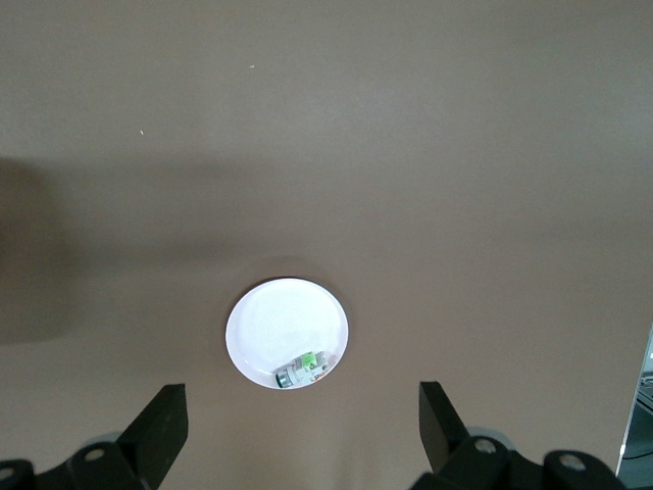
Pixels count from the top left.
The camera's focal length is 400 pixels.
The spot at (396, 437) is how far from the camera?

About 69.7 cm

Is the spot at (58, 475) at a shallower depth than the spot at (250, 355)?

Yes

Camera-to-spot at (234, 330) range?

About 59.0 cm

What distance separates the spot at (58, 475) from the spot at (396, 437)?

About 68.4 cm

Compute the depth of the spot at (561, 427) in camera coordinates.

About 74.5 cm

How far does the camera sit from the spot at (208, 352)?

About 60.4 cm

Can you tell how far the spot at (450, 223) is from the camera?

About 60.4 cm

